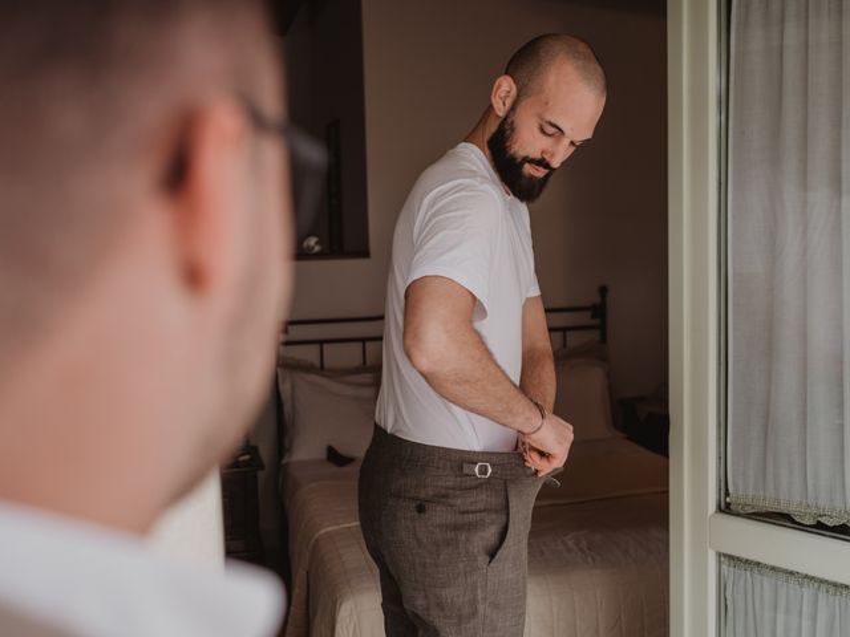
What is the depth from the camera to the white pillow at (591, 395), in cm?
389.3
